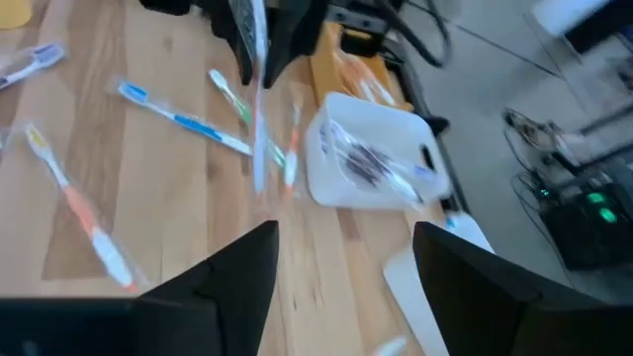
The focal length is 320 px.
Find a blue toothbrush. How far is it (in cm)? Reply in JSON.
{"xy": [129, 89], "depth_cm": 36.1}
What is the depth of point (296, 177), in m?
0.438
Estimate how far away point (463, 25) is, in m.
3.643
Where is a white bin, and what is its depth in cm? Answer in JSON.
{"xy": [392, 129], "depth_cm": 50.9}
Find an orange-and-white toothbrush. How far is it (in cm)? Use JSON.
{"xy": [117, 268], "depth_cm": 28.8}
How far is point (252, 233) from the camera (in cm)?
9.4
